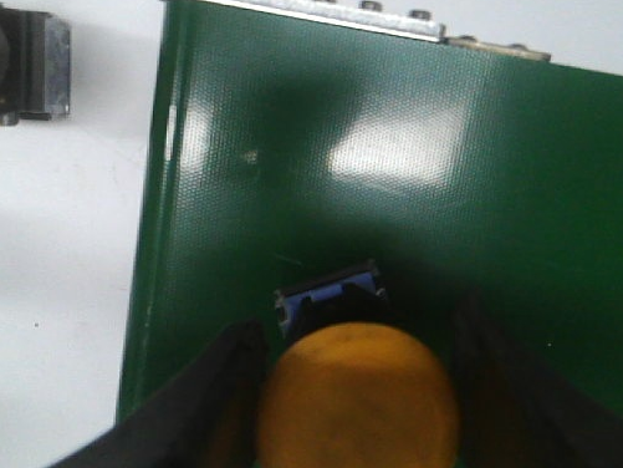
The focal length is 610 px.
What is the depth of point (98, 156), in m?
0.236
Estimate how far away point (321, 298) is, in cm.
15.7
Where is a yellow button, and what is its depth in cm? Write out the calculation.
Position in the image: (357, 431)
Opposite edges: (258, 426), (458, 426)
Size in pixels = 458 − 258 = 200 px
Real size ≈ 3.7 cm
Depth = focal length × real size / size in pixels = 610 × 3.7 / 200 = 11.3 cm
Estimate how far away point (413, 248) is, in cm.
18.2
